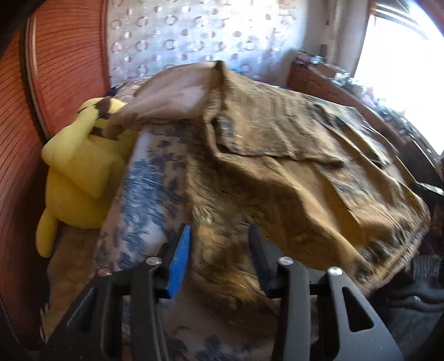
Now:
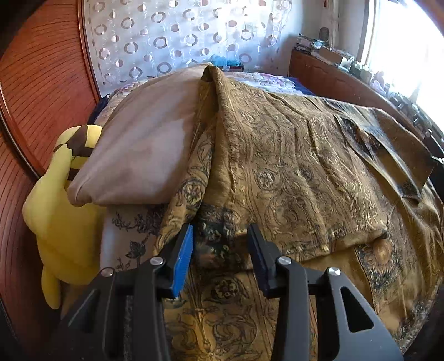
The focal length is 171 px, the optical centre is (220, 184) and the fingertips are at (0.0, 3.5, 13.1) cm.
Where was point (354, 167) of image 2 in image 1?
[316, 127]
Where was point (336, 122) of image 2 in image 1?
[306, 104]
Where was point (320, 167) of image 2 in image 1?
[287, 121]
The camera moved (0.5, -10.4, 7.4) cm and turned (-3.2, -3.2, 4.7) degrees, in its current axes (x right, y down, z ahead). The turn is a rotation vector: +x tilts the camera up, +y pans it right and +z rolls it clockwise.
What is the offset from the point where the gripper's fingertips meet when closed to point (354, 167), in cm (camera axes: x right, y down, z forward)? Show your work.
Same point in image 1: (316, 127)
Lens distortion: too large to triangulate
Depth ≈ 16.2 cm
Right of the camera ≈ 16.5 cm
Down from the camera ≈ -2.1 cm
From the fingertips = (right, down, depth) - fingertips = (16.5, -2.1, 16.2) - (0.0, 3.5, 13.1) = (16.5, -5.6, 3.1) cm
Between the fingers? no
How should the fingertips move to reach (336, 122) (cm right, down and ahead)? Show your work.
Same point in image 1: (306, 104)
Lens distortion: too large to triangulate
Depth ≈ 21.0 cm
Right of the camera ≈ 18.2 cm
Down from the camera ≈ -9.6 cm
From the fingertips = (right, down, depth) - fingertips = (18.2, -9.6, 21.0) - (0.0, 3.5, 13.1) = (18.2, -13.1, 7.9) cm
Between the fingers? no
